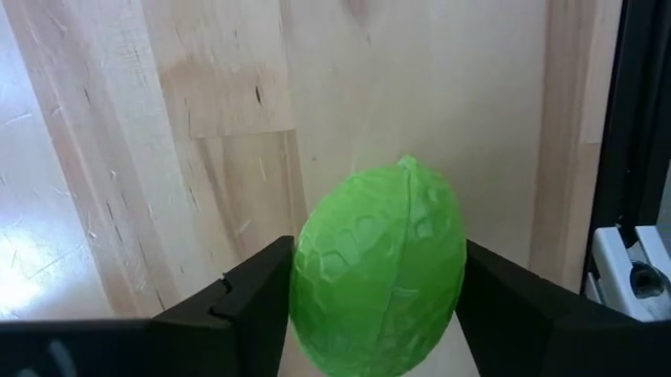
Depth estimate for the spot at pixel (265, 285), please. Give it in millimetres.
75 millimetres or so.
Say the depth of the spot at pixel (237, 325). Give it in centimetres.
Looks like 6.0 centimetres.
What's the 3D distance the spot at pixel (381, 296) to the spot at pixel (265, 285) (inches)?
They're about 1.1 inches apart.
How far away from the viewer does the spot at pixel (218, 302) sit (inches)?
It's roughly 2.5 inches from the lens.
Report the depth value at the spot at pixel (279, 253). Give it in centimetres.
About 9.0 centimetres.
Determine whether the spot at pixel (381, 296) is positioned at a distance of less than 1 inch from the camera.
No
